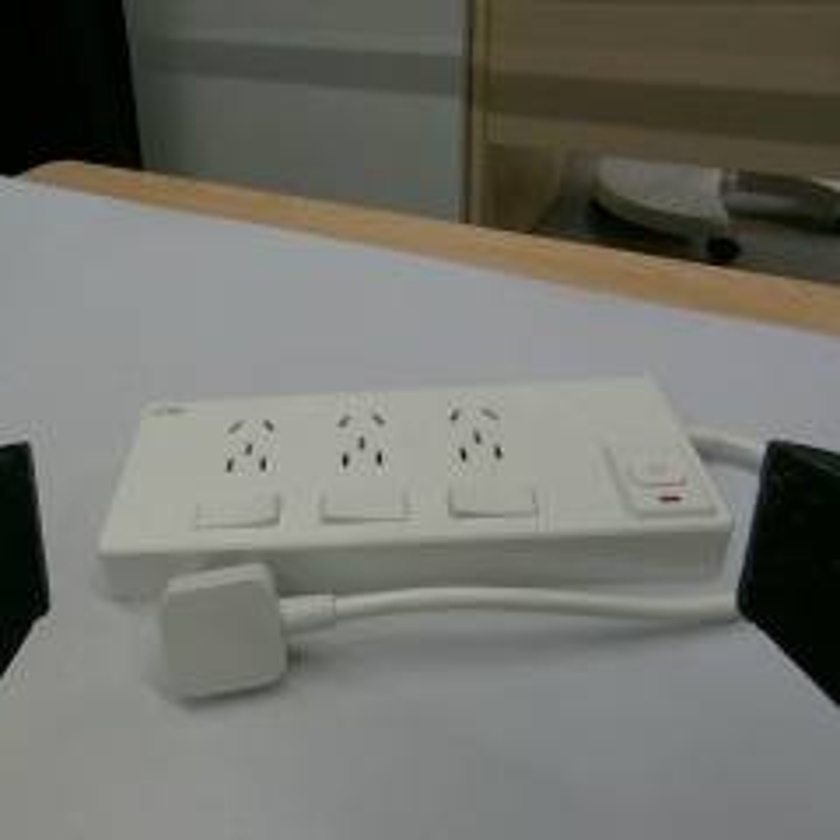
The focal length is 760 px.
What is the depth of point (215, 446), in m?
0.300
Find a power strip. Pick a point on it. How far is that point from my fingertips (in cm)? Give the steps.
Where the fingertips would meet: pixel (380, 478), depth: about 11.2 cm
Power strip: pixel (519, 484), depth: about 26.6 cm
Ahead = object depth - fingertip depth = 26.6 - 11.2 = 15.4 cm
Right of the fingertips: about 6.1 cm
Down from the fingertips: about 1.4 cm
Straight-line distance = sqrt(ahead^2 + right^2 + down^2) = sqrt(15.4^2 + 6.1^2 + 1.4^2) = 16.6 cm
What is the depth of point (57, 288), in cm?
48.0
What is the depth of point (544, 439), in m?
0.284
